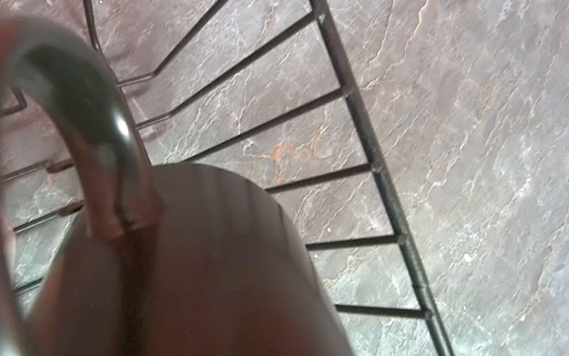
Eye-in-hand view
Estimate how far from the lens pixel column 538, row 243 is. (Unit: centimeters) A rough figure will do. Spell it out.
thirty-six centimetres
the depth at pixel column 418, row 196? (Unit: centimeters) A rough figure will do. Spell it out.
thirty-one centimetres
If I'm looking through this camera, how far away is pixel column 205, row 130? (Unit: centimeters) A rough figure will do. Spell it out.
twenty-three centimetres
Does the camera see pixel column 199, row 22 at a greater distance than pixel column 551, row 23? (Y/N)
N
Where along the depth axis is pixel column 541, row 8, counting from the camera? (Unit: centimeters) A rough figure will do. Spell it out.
thirty-seven centimetres
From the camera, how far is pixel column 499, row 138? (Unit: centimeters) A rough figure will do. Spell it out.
thirty-four centimetres
